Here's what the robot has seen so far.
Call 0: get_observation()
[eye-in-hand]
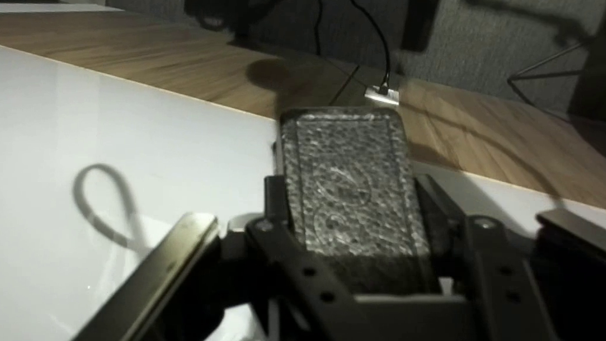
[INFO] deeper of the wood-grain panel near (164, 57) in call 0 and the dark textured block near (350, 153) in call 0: The wood-grain panel.
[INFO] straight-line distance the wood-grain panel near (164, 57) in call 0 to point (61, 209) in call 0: 67cm.
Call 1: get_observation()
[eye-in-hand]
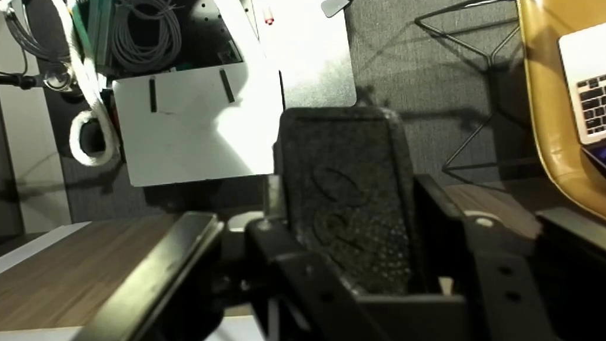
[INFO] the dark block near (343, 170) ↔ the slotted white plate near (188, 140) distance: 64cm.
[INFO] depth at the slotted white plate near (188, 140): 76cm.
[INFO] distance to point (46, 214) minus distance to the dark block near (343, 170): 150cm.
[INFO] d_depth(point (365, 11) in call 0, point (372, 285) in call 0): 132cm.
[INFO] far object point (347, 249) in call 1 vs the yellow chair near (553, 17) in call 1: The yellow chair near (553, 17) in call 1.
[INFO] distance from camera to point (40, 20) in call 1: 78cm.
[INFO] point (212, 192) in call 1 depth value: 167cm.
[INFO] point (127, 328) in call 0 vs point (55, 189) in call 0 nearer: Point (127, 328) in call 0.
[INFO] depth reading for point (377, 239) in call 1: 15cm.
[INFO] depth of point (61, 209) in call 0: 36cm.
